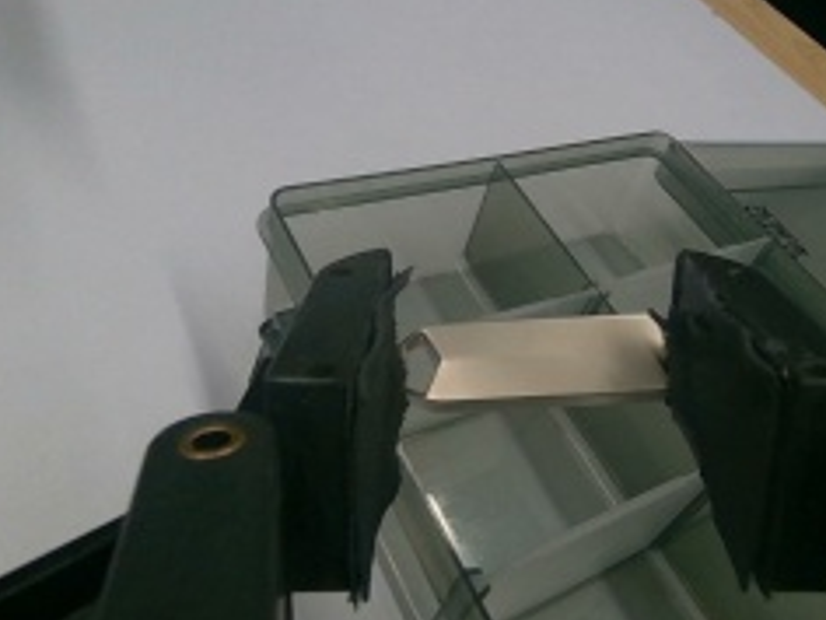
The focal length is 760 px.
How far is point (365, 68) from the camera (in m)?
0.298
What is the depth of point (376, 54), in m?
0.308
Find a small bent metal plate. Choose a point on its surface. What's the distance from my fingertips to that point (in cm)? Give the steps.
Where the fingertips would meet: at (527, 307), depth ≈ 11.2 cm
Small bent metal plate: at (586, 359), depth ≈ 9.2 cm
Ahead = object depth - fingertip depth = 9.2 - 11.2 = -2.0 cm
Right of the fingertips ≈ 0.5 cm
Down from the fingertips ≈ 0.5 cm
Distance = sqrt(ahead^2 + right^2 + down^2) = sqrt((-2.0)^2 + 0.5^2 + 0.5^2) = 2.1 cm
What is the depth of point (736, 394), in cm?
7.7
